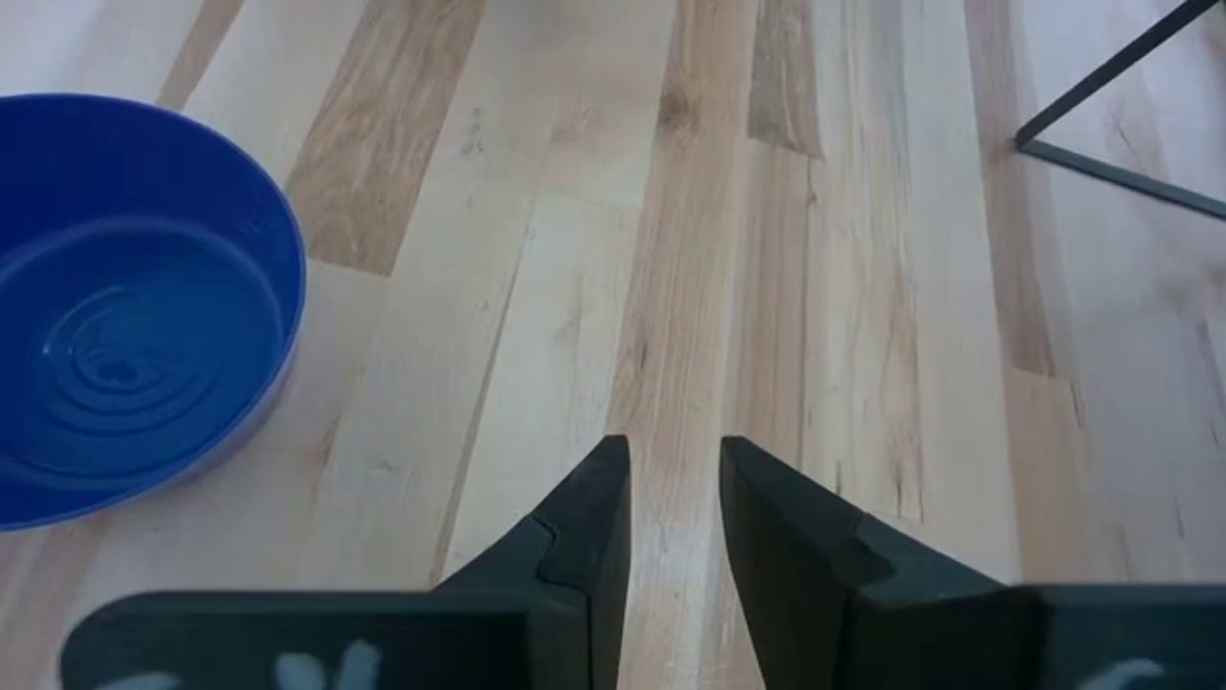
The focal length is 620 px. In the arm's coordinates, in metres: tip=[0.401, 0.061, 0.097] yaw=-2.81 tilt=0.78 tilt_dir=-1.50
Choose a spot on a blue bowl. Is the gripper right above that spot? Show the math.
Blue bowl: pixel (156, 265)
Spot straight below the gripper: (566, 522)
Error right in the picture ≈ -0.139 m
Error up in the picture ≈ 0.076 m
Picture right, in the arm's axes = (cos(yaw), sin(yaw)) = (cos(-2.81), sin(-2.81)) = (-0.946, -0.326)
Picture up, in the arm's axes = (-sin(yaw), cos(yaw)) = (0.326, -0.946)
Move = error right × picture right + error up × picture up = -0.139 × (-0.946, -0.326) + 0.076 × (0.326, -0.946) = (0.156, -0.027) m
New position = tip + move = (0.401, 0.061) + (0.156, -0.027) = (0.557, 0.034) m
Distance to move = √(0.156² + (-0.027)²) = 0.158 m
Lined up (within 0.02 m)? 0.158 ≥ 0.02, so no
